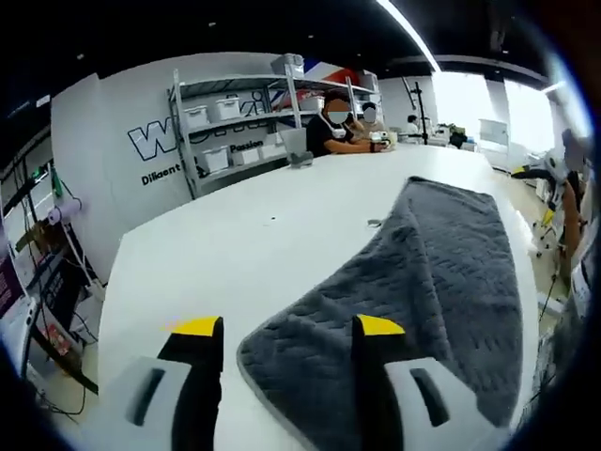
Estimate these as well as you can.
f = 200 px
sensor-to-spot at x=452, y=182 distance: 527 millimeters
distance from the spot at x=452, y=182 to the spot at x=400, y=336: 712 millimeters
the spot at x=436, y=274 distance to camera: 215 millimeters
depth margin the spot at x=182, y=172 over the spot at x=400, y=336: 2094 millimeters
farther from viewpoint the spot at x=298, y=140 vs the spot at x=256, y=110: the spot at x=256, y=110
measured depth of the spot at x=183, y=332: 83 millimeters
